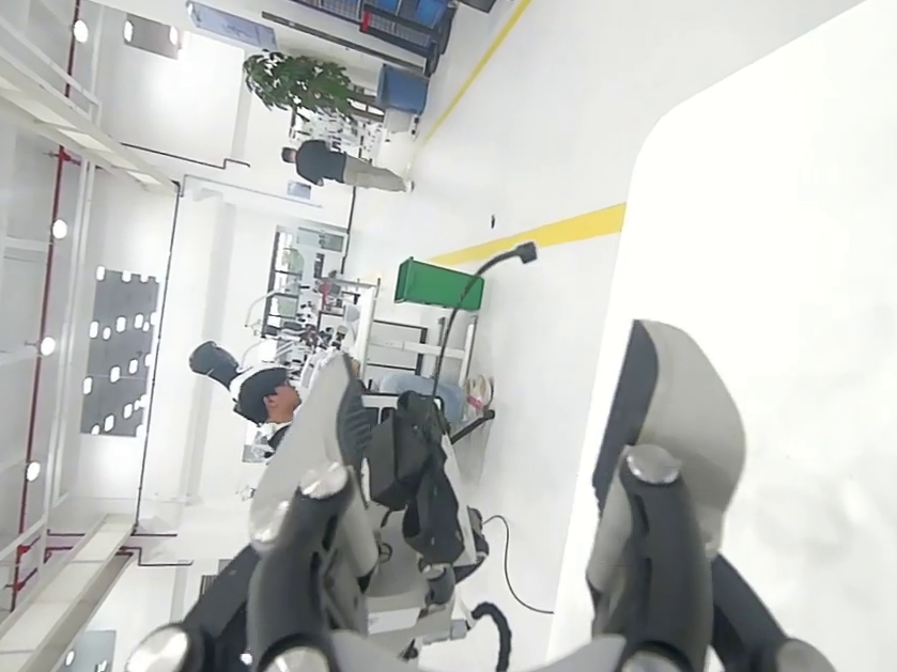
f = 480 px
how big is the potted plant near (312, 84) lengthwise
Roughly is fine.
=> 124 centimetres.
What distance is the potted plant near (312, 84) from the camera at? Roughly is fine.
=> 490 centimetres.
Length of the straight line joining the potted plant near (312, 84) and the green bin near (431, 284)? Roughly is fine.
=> 357 centimetres.
